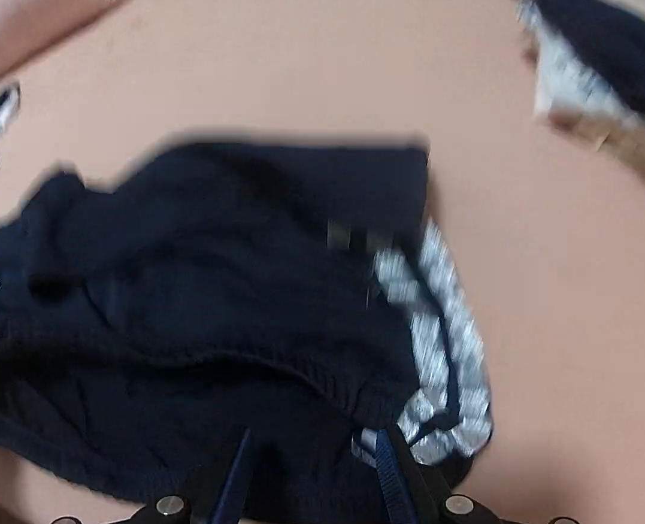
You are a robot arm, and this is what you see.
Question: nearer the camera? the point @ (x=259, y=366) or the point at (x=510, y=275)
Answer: The point @ (x=259, y=366)

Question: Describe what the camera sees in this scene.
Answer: A crumpled dark navy or black piece of fabric with a shiny silvery patterned part on its right side lies on a plain pinkish-beige surface. The tips of a dark gripper reach in from the bottom edge. Parts of other items show at the upper corners, including something dark and whitish at the upper right.

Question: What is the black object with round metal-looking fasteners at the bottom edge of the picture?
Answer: It is the gripper, with its two fingers pointing at the fabric.

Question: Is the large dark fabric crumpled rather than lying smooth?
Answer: Yes, it is bunched up with visible folds.

